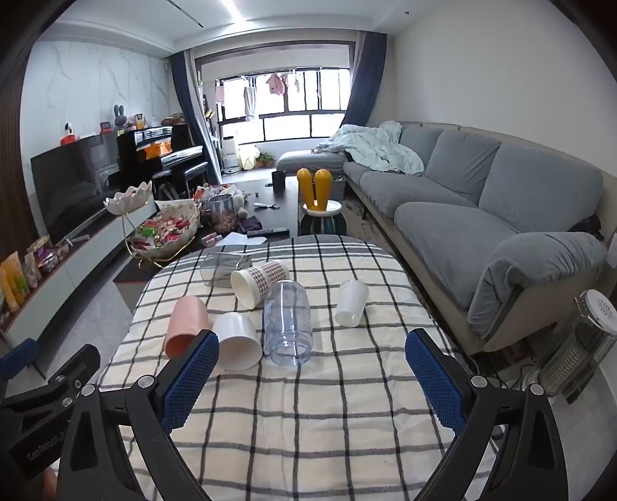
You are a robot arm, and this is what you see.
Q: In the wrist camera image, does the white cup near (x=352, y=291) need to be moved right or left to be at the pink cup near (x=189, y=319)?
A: left
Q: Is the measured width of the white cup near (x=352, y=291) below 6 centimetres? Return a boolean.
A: true
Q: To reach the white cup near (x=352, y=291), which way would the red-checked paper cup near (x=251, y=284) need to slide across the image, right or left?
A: right
